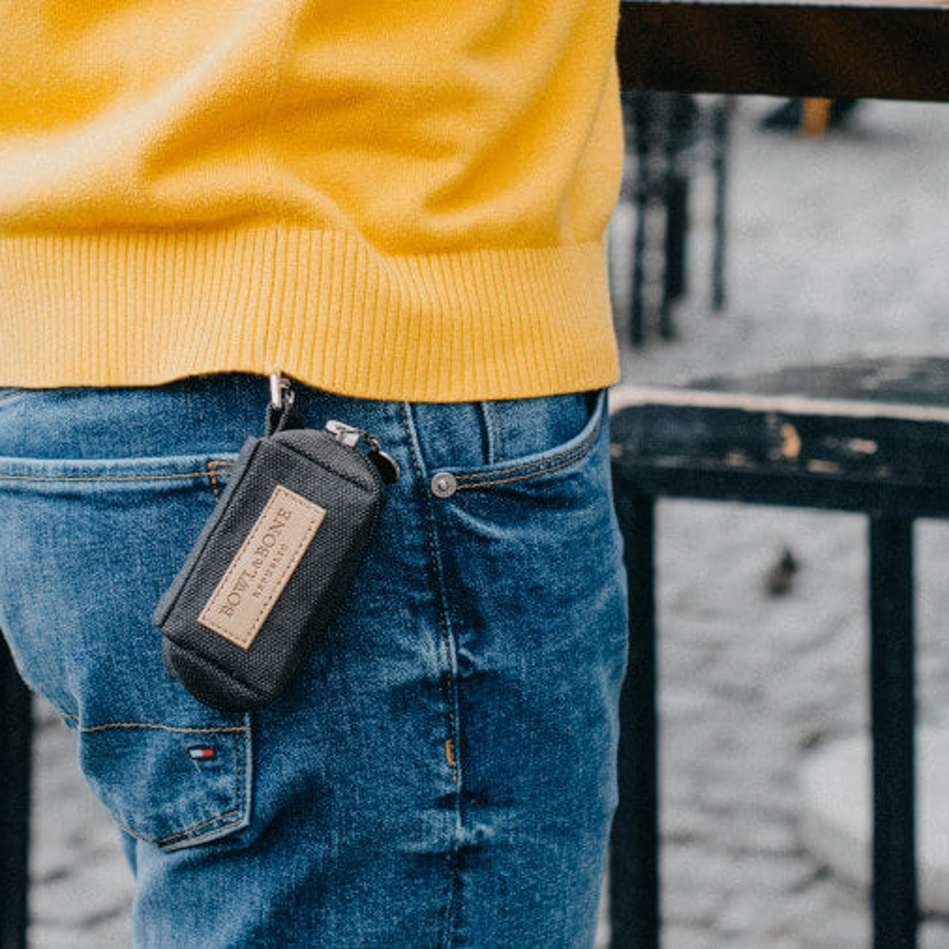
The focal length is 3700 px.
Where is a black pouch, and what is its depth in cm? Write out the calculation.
Pixel: (272, 561)
Endpoints: (197, 696), (347, 426)
Size in pixels = √((347 − 197)² + (696 − 426)²) = 309 px
Physical size ≈ 15.0 cm
Distance = focal length × physical size ÷ size in pixels = 3700 × 15.0 ÷ 309 = 179.6 cm
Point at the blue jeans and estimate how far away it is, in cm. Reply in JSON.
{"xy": [389, 691], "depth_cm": 183.5}
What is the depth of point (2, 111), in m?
1.873
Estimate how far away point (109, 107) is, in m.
1.828
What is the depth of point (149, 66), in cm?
181.8
